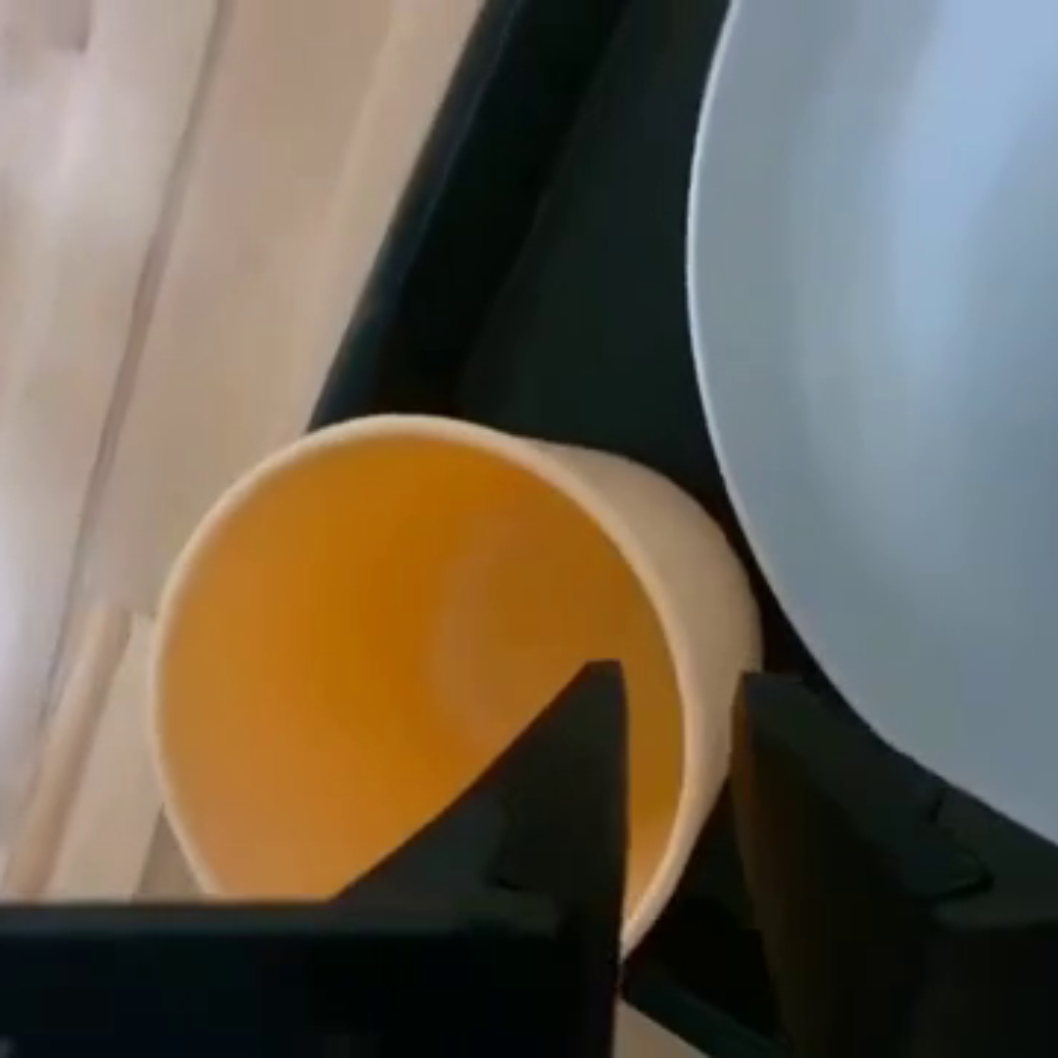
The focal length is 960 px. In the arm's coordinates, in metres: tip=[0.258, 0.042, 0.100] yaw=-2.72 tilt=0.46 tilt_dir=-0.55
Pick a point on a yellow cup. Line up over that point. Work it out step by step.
Yellow cup: at (430, 559)
Going straight down, the gripper lands at: (759, 644)
Offset right in the picture ≈ -0.066 m
Offset up in the picture ≈ 0.016 m
Picture right, in the arm's axes = (cos(yaw), sin(yaw)) = (cos(-2.72), sin(-2.72)) = (-0.912, -0.409)
Picture up, in the arm's axes = (-sin(yaw), cos(yaw)) = (0.409, -0.912)
Move = offset right × picture right + offset up × picture up = -0.066 × (-0.912, -0.409) + 0.016 × (0.409, -0.912) = (0.067, 0.012) m
New position = tip + move = (0.258, 0.042) + (0.067, 0.012) = (0.325, 0.054) m
Length of the move = √(0.067² + 0.012²) = 0.068 m
Lined up before moving (within 0.02 m)? 0.068 ≥ 0.02, so no
